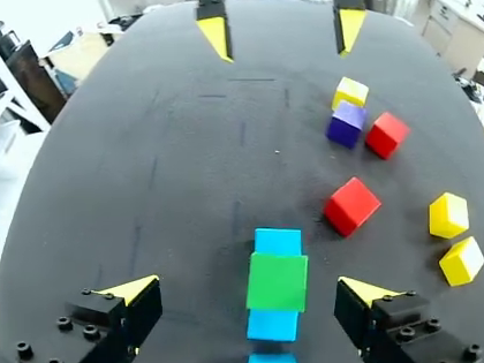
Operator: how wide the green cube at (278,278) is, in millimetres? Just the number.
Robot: 29
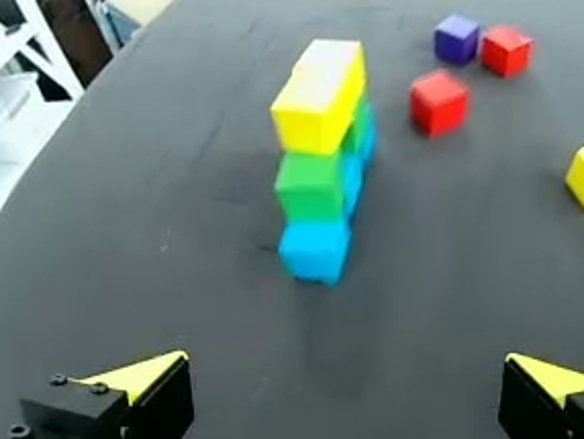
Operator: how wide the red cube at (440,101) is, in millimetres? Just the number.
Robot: 45
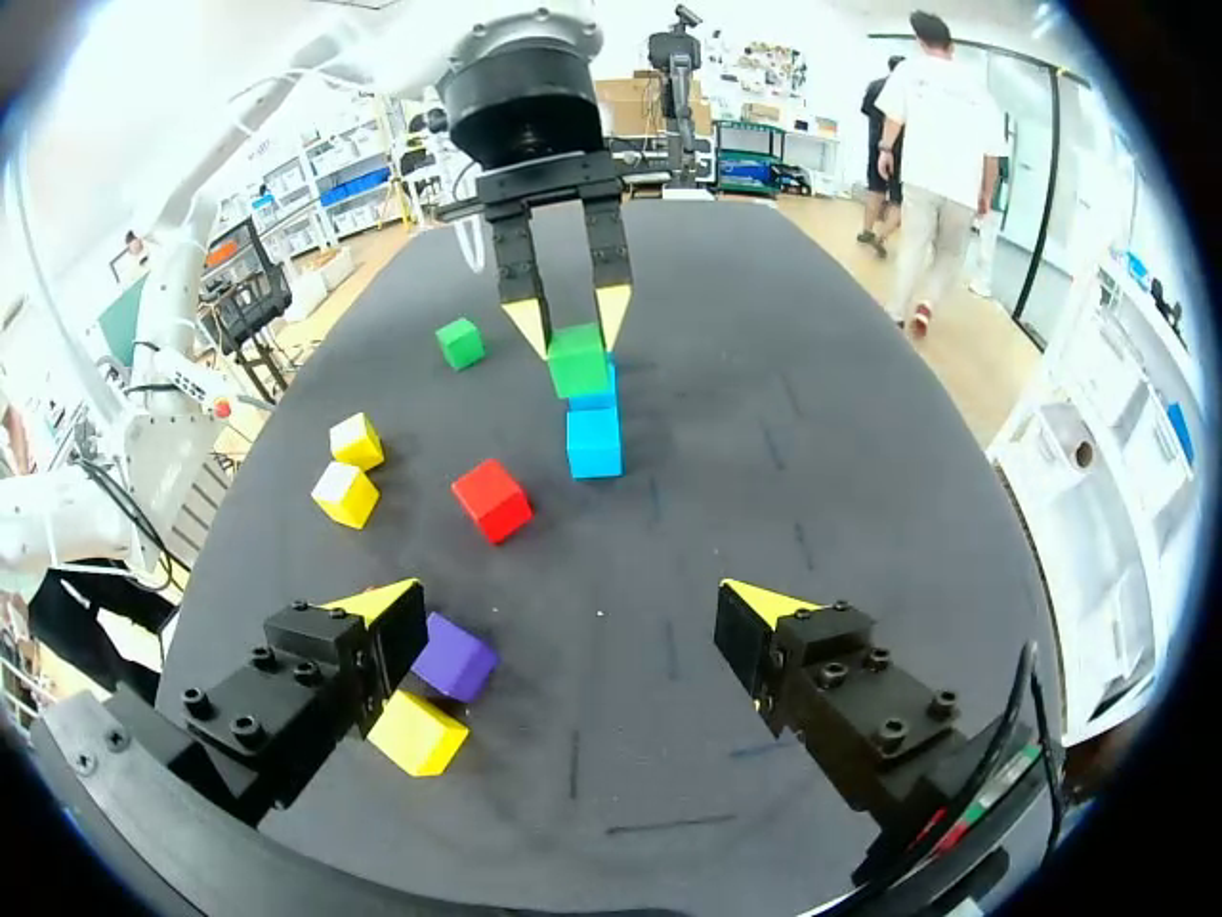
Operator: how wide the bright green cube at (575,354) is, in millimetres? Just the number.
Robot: 30
